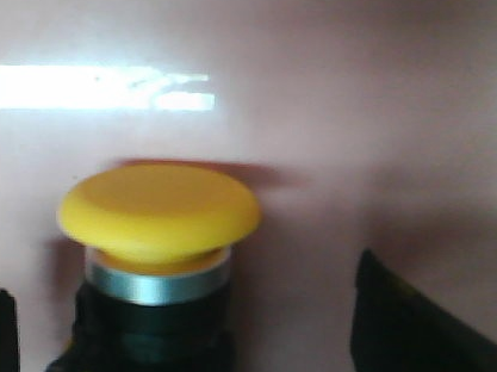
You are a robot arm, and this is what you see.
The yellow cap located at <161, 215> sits 0.024 m from the gripper's fingertips.
